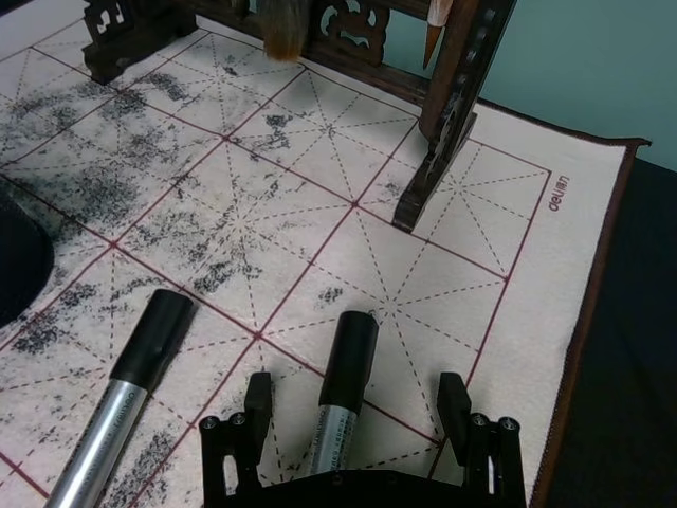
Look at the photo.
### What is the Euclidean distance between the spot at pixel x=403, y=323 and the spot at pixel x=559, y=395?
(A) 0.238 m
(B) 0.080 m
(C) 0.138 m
(B) 0.080 m

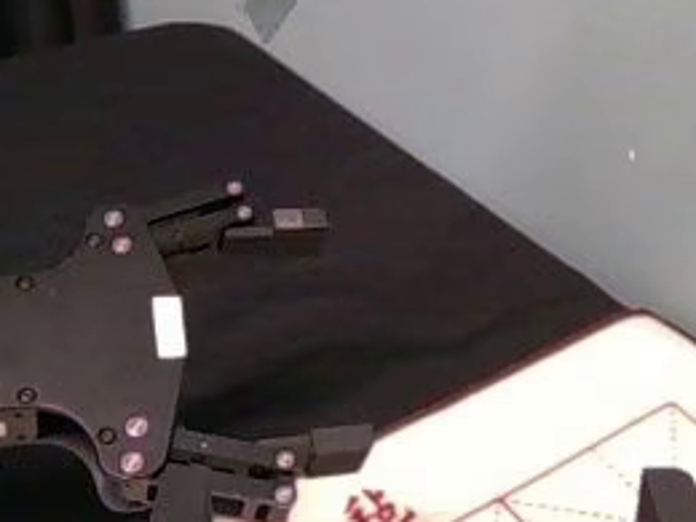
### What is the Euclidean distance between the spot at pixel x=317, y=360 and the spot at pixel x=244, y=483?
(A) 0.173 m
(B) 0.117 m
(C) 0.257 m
(A) 0.173 m

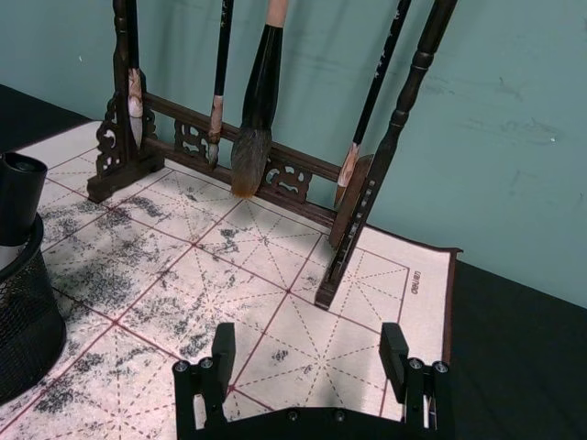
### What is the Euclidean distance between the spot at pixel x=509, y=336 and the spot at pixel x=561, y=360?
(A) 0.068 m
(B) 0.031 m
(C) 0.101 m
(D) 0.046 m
(D) 0.046 m

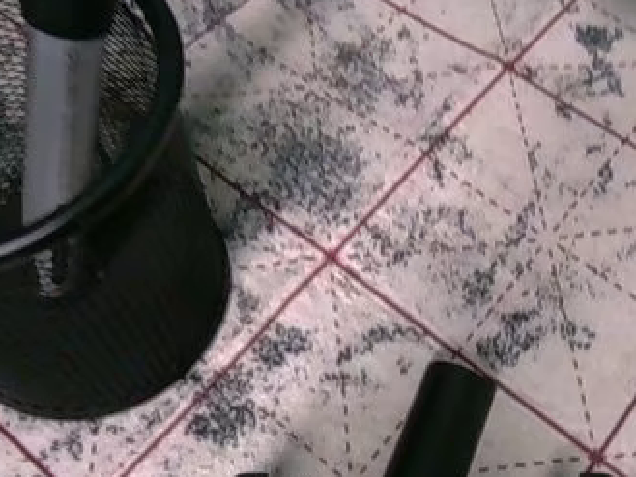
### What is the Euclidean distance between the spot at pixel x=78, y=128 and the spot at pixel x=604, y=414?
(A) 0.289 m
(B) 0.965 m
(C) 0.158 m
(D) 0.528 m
(C) 0.158 m

